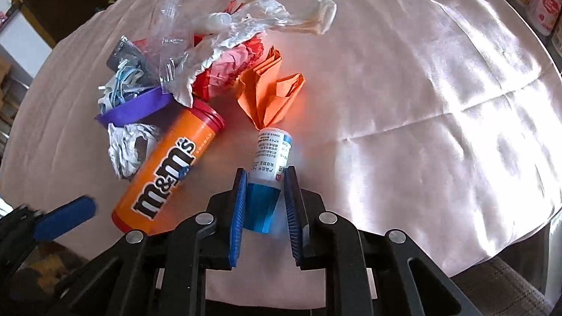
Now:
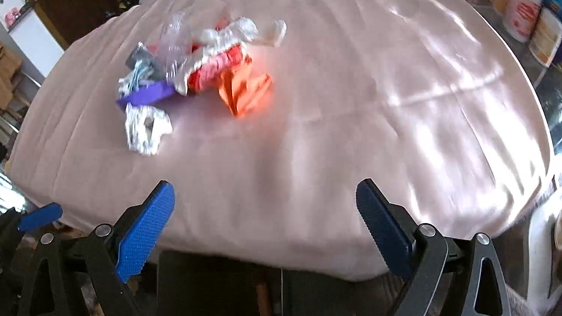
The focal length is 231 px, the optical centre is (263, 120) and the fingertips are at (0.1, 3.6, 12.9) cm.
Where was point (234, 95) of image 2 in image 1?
[259, 104]
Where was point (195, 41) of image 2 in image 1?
[198, 31]
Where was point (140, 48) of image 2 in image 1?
[124, 44]
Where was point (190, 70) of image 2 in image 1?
[196, 71]
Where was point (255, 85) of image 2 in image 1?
[286, 90]
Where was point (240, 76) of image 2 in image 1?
[266, 78]
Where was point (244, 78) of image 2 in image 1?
[272, 80]
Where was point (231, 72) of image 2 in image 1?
[254, 73]
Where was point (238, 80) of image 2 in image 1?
[264, 82]
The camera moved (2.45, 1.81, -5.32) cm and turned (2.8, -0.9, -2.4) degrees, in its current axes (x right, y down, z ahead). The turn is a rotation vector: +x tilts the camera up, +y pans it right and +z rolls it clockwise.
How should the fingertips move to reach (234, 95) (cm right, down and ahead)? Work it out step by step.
Same point in image 1: (259, 104)
Lens distortion: small
Without the rotation = (259, 104) rotated by (-2.8, 0.9, 2.4) degrees = (263, 115)
Disparity in x = 263 - 234 = 29 px
Pixels from centre = 263 - 263 = 0 px
Depth = (focal length * move right - pixels from centre * move ahead) / disparity = (231 * 2.45 - 0 * (-5.32)) / 29 = (565.95 - 0) / 29 = 565.95 / 29 = 19.5 cm
Right of the camera = (x - centre x) * depth / focal length = (234 - 263) * 19.5 / 231 = -2.4 cm
Down from the camera = (y - centre y) * depth / focal length = (95 - 120) * 19.5 / 231 = -2.1 cm
From the fingertips = (right, down, depth) - fingertips = (-2.4, -2.1, 19.5) - (0.1, 3.6, 12.9) = (-2.5, -5.7, 6.6) cm
Between the fingers? no
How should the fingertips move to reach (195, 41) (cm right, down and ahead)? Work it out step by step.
Same point in image 1: (198, 31)
Lens distortion: too large to triangulate
Estimated depth ~ 19.1 cm
Right of the camera ~ -6.1 cm
Down from the camera ~ -7.0 cm
From the fingertips = (right, down, depth) - fingertips = (-6.1, -7.0, 19.1) - (0.1, 3.6, 12.9) = (-6.2, -10.6, 6.2) cm
Between the fingers? no
